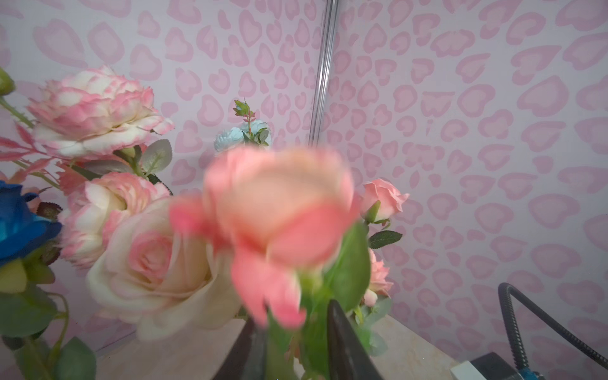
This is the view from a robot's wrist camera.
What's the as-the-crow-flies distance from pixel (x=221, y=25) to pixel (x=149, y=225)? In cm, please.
~55.6cm
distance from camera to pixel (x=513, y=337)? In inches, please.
~8.3in
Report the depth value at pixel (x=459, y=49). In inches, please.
~20.7in
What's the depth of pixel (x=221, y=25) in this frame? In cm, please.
~51.1cm
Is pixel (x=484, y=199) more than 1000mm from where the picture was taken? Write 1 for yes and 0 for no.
0
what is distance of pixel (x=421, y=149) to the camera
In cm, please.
~60.8cm
